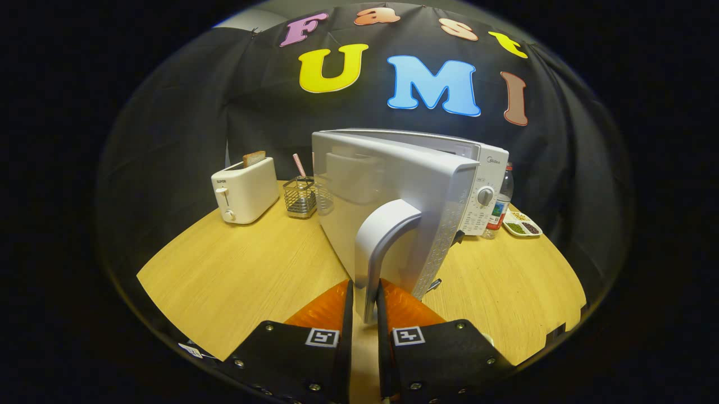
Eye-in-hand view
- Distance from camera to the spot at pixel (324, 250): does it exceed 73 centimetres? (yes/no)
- no
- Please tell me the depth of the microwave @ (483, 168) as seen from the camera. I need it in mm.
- About 298 millimetres from the camera.
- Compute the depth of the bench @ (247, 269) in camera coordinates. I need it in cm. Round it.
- Around 30 centimetres.
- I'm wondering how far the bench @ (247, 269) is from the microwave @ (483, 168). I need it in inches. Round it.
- Close to 21 inches.
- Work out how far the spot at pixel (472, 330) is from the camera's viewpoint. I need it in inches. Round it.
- That's 2 inches.
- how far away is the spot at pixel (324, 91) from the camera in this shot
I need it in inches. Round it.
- Approximately 23 inches.
